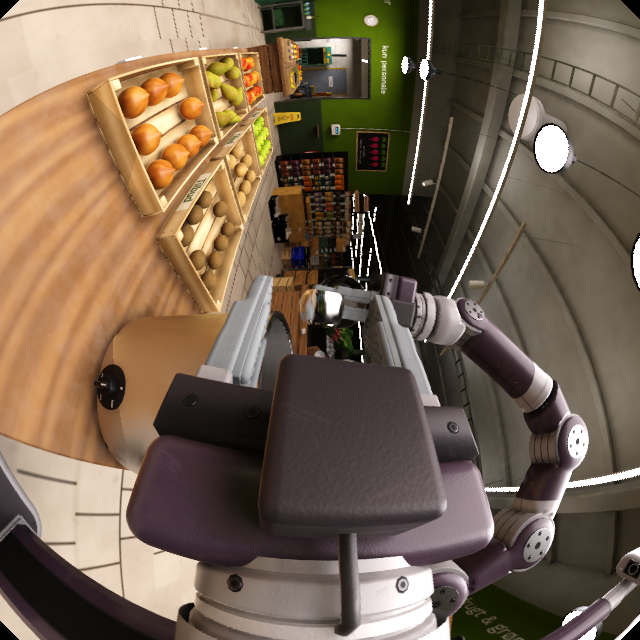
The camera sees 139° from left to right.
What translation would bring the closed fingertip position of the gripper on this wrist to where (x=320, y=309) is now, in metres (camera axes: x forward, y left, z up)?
(-0.016, 0.000, -0.003)

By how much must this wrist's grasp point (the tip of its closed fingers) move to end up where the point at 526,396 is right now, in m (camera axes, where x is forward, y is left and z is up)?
(0.137, -0.304, -0.122)

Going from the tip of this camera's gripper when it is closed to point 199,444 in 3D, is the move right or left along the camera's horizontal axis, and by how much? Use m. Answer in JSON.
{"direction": "left", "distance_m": 0.030}

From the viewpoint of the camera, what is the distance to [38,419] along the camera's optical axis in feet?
0.622

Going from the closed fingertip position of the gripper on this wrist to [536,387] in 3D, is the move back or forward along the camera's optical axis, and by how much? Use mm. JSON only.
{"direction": "forward", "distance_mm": 128}

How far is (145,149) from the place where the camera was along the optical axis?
35.3 centimetres

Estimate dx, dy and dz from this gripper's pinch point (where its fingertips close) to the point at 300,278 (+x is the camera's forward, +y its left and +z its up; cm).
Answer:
(491.7, 37.8, 79.5)

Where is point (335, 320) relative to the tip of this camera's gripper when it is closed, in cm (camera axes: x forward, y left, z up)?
(-1.0, -0.9, -0.9)

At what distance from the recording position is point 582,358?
2.060 metres

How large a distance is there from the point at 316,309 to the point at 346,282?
0.984 feet

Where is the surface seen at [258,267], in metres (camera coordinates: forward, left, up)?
(4.059, 0.974, 0.831)

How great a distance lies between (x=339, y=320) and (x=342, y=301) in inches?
0.43

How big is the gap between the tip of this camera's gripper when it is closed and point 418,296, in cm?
22.5

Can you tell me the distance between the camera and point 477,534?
1.68 inches

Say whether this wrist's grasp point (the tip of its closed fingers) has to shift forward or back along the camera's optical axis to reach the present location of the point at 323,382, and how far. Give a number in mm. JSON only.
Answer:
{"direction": "back", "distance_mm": 107}

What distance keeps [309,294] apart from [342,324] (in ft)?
0.946

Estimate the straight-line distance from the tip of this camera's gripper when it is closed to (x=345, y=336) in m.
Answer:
3.805

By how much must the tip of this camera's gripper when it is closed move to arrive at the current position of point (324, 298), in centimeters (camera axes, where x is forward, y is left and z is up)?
(-1.6, -0.2, 0.3)

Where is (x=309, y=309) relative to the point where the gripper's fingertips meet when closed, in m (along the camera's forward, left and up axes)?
(-0.014, 0.006, -0.003)

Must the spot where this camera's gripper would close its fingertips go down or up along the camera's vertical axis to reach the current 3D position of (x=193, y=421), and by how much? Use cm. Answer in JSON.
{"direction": "down", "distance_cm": 3.5}
